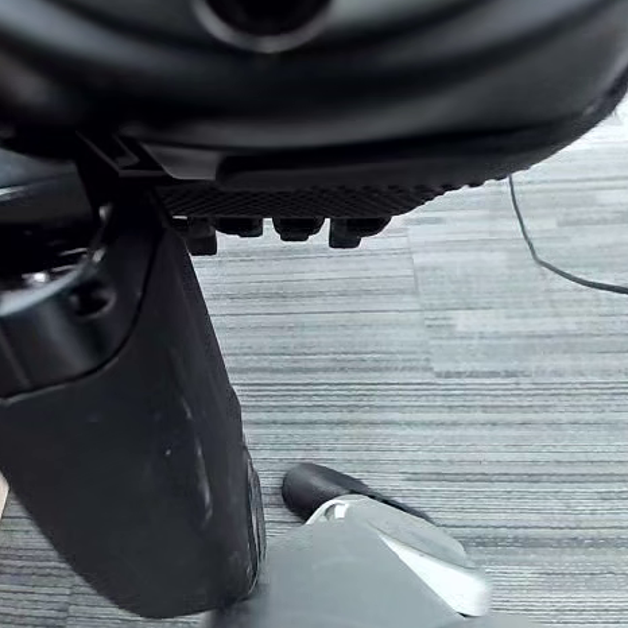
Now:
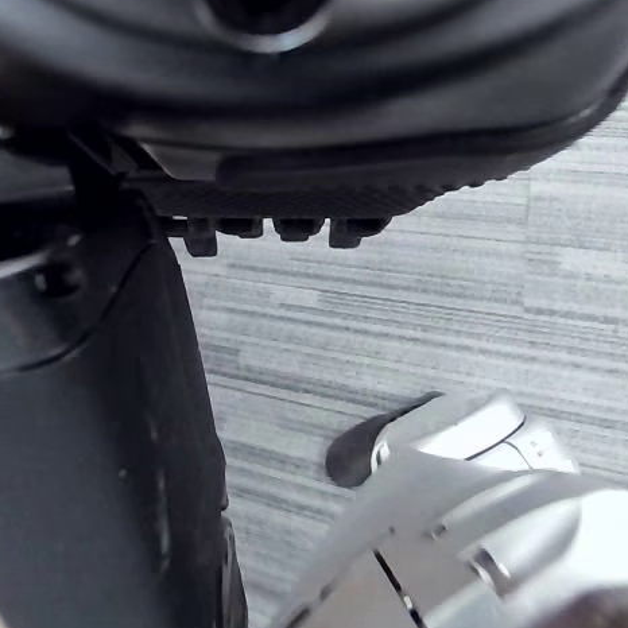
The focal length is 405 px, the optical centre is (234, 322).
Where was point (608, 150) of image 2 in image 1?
[468, 220]
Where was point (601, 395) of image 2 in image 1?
[523, 449]
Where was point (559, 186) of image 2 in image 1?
[437, 256]
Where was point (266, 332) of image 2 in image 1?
hidden
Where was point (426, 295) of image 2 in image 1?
[345, 374]
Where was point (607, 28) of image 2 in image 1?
on the gripper
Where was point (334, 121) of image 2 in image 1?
on the gripper
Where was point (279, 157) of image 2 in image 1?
on the gripper
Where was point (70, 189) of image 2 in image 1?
on the gripper
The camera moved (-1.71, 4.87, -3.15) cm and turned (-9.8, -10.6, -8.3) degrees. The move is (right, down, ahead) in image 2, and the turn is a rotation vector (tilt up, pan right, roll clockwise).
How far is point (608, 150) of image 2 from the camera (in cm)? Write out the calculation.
Same point in image 1: (468, 220)
Lens distortion: too large to triangulate
Depth by eye ≈ 62.7 cm
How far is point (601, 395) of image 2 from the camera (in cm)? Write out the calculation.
Same point in image 1: (523, 449)
Lens distortion: small
Corrected for the turn = (523, 449) rotated by (9.8, 10.6, 8.3) degrees = (614, 440)
Parallax in y = 440 - 395 = 45 px
Pixels from centre = 440 - 322 = 118 px
Depth = (focal length * move down - pixels from centre * move ahead) / parallax = (405 * 4.87 - 118 * (-3.15)) / 45 = (1972.35 - (-371.7)) / 45 = 2344.05 / 45 = 52.1 cm
